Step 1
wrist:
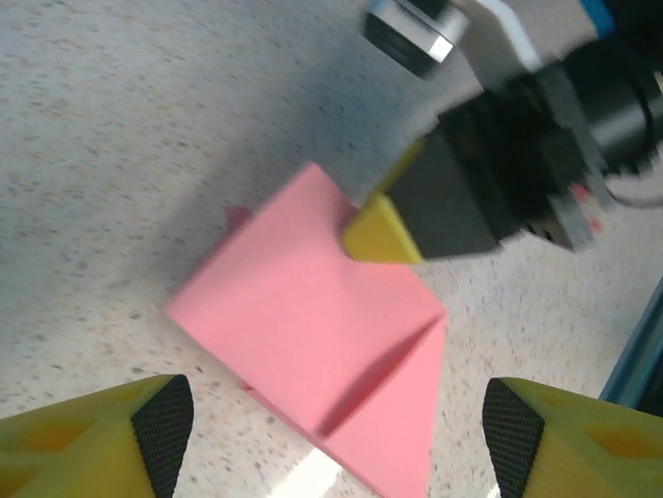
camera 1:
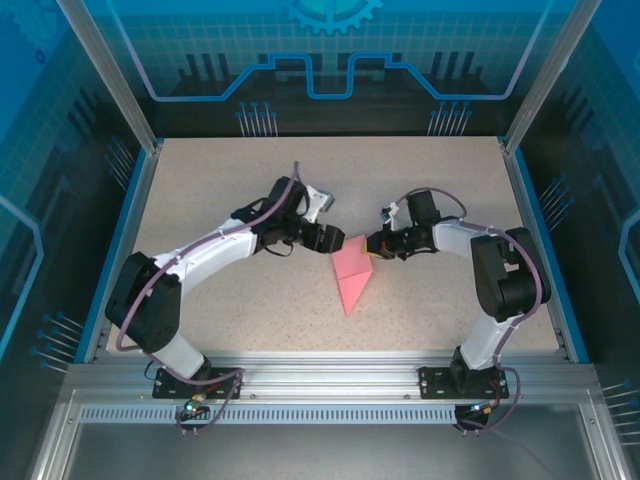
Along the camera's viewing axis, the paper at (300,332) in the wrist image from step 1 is 19.5 centimeters out.
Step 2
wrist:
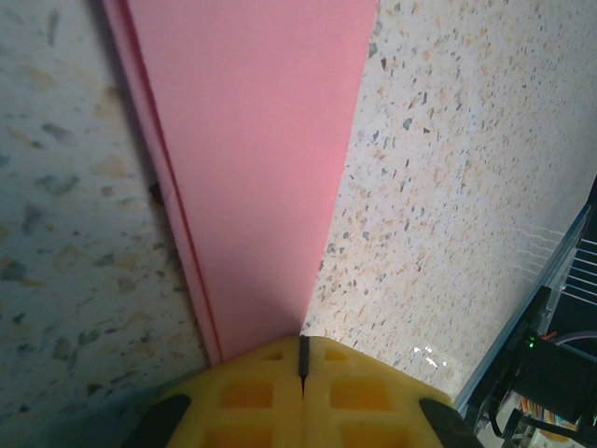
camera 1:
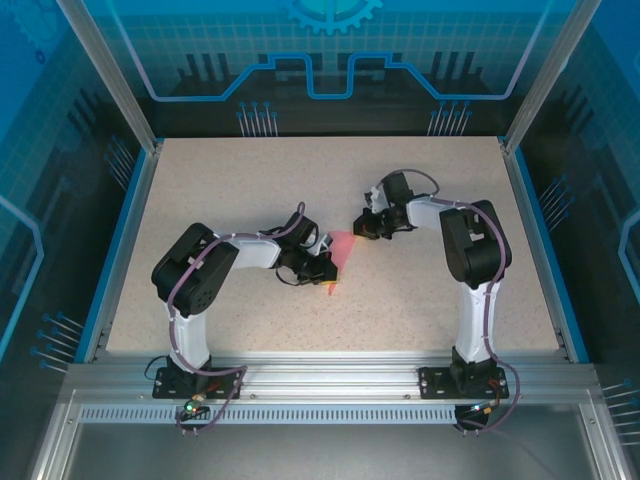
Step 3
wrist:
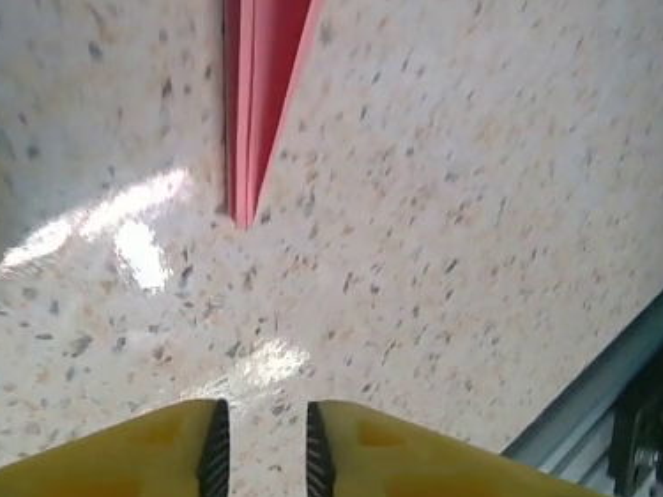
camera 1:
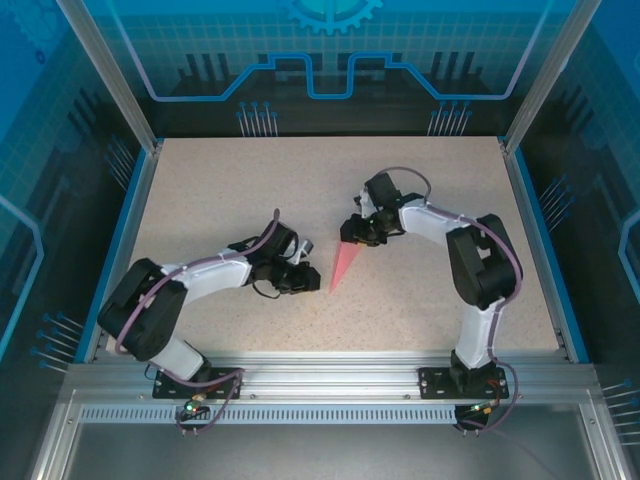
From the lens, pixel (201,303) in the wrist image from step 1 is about 18.2 centimeters away.
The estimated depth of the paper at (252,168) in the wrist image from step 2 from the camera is 6.5 centimeters.
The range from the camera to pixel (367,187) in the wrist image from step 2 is 9.5 centimeters.
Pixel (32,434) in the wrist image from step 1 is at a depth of 6.5 centimeters.
